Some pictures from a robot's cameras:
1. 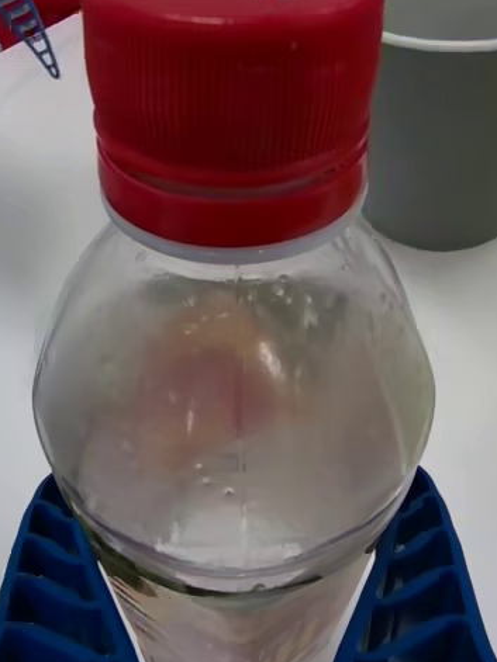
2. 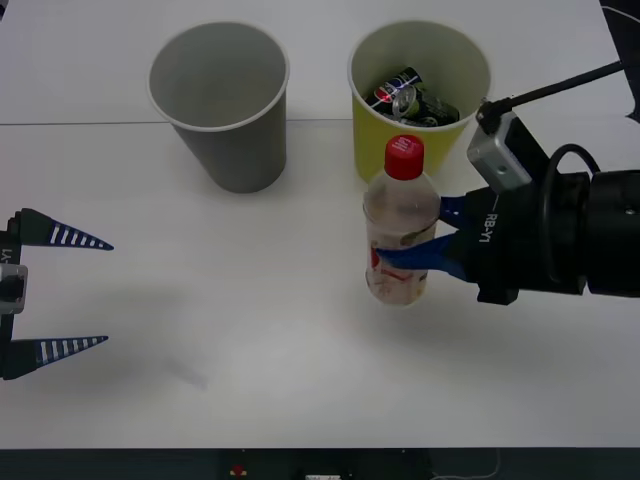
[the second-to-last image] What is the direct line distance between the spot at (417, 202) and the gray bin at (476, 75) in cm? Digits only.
13.6

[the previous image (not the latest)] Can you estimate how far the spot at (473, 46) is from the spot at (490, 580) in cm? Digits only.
32.5

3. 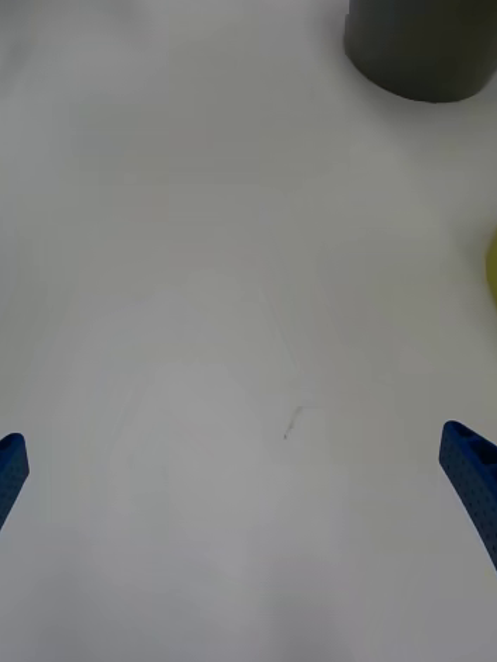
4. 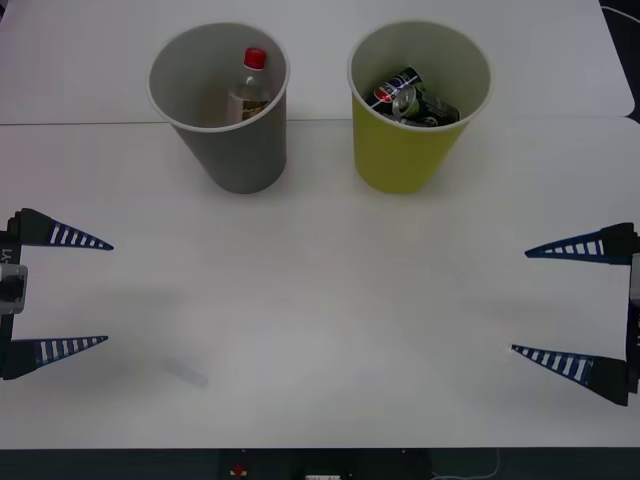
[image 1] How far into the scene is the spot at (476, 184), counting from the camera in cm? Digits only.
40.0

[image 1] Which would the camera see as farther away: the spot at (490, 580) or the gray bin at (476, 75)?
spot at (490, 580)

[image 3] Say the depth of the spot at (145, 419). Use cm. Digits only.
36.0

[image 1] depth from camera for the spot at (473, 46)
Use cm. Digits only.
28.8

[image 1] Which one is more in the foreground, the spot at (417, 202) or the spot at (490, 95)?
spot at (490, 95)

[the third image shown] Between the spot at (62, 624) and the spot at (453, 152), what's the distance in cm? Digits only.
46.8

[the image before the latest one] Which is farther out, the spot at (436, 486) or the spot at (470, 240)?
spot at (470, 240)

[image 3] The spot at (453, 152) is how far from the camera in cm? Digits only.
49.2

